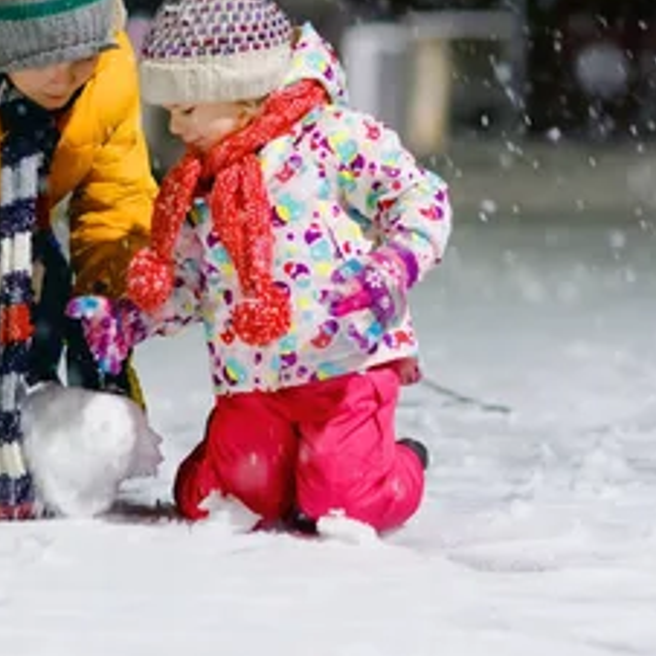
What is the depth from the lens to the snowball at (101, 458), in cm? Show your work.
Edge pixels: (24, 450), (161, 450)
Physical span across the line of sight ≈ 23.4 cm
Apparent span = 161 - 24 = 137 px
Focal length ≈ 2870 px
Depth = focal length · physical span / apparent span = 2870 · 23.4 / 137 = 490.2 cm
